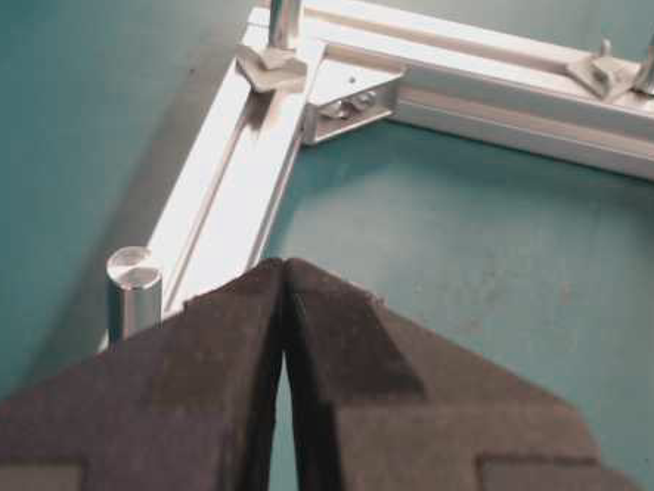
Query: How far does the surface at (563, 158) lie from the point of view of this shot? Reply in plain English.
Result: The estimated depth of the surface at (563, 158) from the camera is 36.9 centimetres.
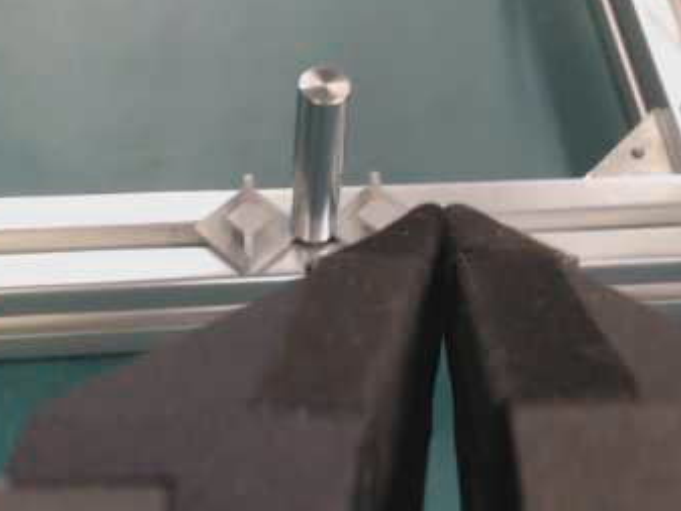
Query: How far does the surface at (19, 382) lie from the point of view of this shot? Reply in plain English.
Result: The estimated depth of the surface at (19, 382) from the camera is 32.8 centimetres.
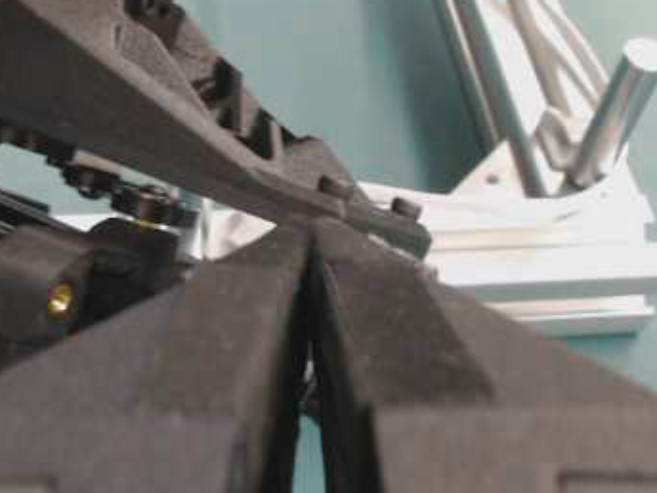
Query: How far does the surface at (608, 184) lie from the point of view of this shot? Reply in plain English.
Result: The estimated depth of the surface at (608, 184) from the camera is 36.6 centimetres.
